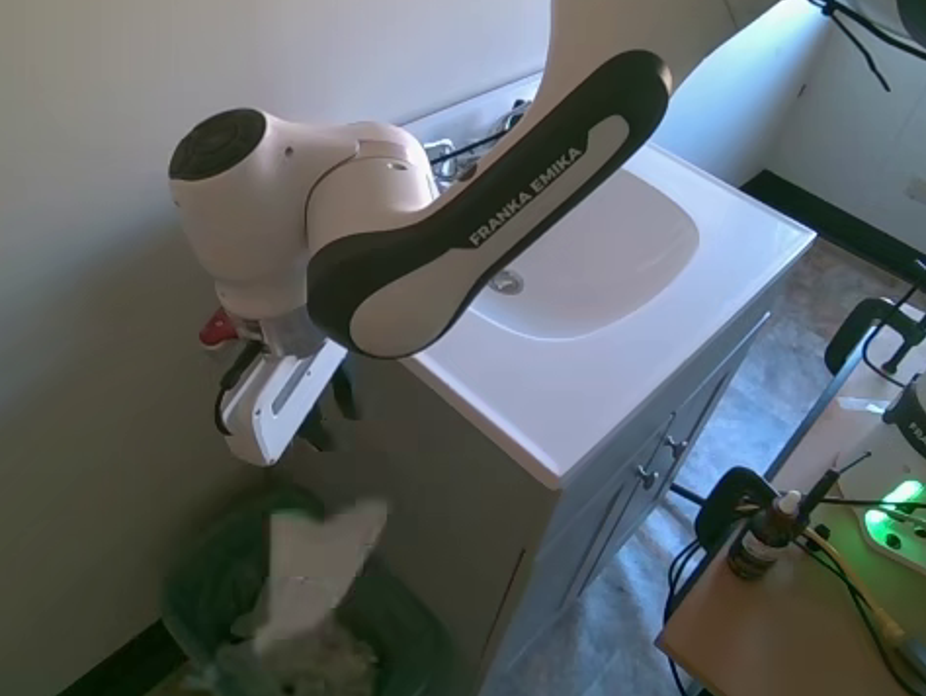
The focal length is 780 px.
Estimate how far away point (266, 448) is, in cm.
61.6
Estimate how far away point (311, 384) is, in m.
0.655
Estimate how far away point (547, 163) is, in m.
0.444
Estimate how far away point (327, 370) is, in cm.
67.4
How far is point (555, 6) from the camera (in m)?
0.465
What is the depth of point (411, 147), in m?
0.552
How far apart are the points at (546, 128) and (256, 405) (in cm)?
30.7
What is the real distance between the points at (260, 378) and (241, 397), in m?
0.021
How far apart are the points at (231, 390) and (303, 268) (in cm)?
10.7
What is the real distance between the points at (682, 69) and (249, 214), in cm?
28.4
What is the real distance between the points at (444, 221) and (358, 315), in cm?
7.7
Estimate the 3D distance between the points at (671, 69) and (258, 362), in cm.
36.4
